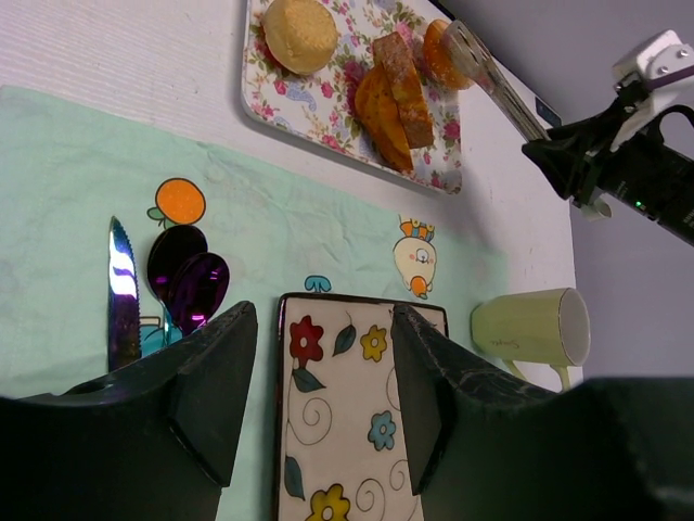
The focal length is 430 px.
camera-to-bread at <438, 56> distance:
19.5 inches.
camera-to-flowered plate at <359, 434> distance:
14.7 inches.
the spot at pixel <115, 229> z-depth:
10.7 inches.
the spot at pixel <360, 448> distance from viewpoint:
14.6 inches.
